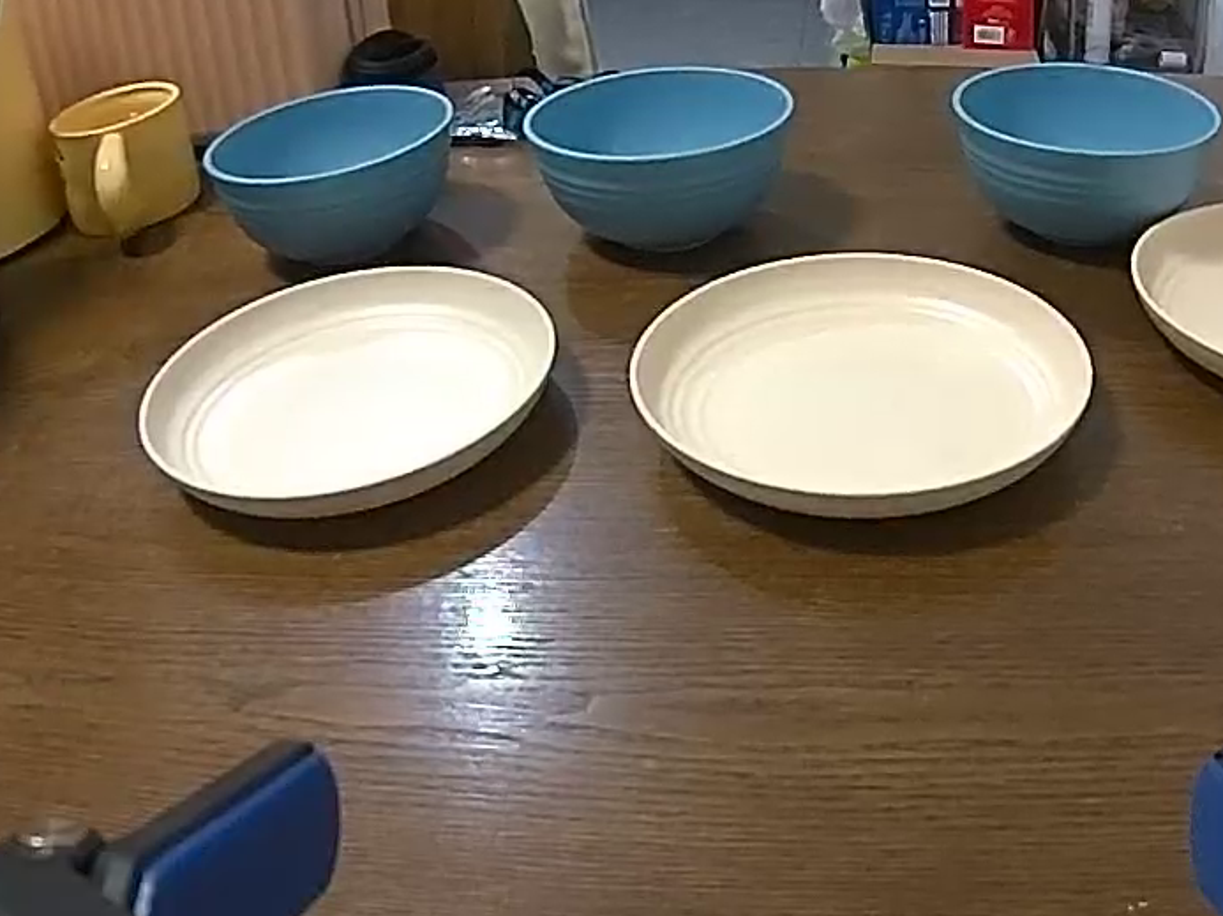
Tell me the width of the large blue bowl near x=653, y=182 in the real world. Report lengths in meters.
About 0.130 m across.
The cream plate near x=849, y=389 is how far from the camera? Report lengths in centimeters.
That's 59.2 cm.
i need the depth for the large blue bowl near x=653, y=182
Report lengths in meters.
Roughly 0.664 m.
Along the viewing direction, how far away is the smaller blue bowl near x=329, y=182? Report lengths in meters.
Close to 0.666 m.
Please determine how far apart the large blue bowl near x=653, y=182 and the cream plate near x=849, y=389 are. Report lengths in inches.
Close to 6.4 in.
